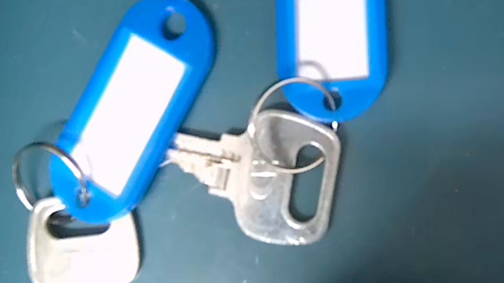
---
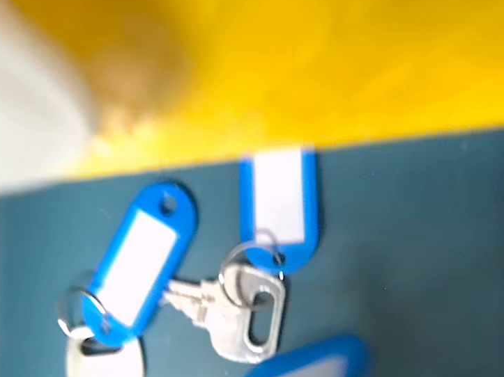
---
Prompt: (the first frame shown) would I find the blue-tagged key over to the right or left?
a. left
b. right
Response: a

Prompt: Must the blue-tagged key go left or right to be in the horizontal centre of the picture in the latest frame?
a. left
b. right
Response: b

